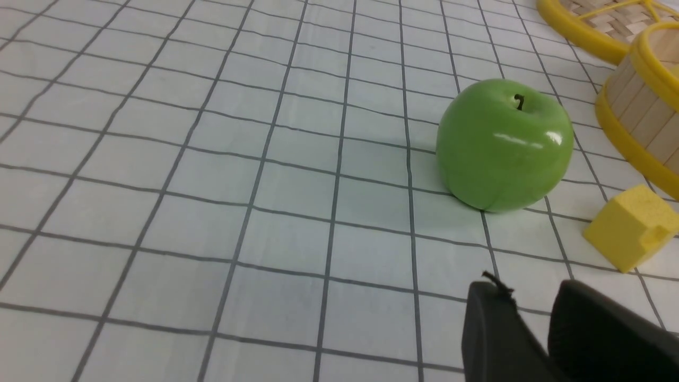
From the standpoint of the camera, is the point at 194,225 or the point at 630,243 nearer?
the point at 194,225

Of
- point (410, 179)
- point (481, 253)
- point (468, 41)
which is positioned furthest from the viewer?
point (468, 41)

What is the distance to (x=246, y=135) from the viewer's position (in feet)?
1.040

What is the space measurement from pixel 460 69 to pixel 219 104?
229 millimetres

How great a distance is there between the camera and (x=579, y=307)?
102 mm

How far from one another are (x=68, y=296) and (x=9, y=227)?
0.172ft

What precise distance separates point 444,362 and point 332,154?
0.151 metres

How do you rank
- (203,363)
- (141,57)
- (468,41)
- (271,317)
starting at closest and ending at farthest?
(203,363) → (271,317) → (141,57) → (468,41)

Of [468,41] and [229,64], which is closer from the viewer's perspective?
[229,64]

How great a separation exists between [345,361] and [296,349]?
0.023m

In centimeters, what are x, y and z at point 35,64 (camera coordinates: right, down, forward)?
(-20.7, -9.0, 32.4)

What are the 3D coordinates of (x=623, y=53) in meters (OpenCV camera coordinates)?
(0.289, -0.147, 0.495)

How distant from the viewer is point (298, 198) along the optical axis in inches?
11.21

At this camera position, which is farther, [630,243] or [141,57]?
[141,57]

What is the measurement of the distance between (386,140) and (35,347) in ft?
0.782

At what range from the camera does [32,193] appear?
249 mm

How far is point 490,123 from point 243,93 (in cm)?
17.7

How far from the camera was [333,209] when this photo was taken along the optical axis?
28.4cm

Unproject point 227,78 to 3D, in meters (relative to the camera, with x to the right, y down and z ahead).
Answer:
(-0.086, -0.088, 0.358)

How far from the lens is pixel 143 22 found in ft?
1.283

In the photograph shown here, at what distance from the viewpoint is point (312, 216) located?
277mm

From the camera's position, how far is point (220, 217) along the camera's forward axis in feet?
0.861

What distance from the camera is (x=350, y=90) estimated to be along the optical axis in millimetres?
380
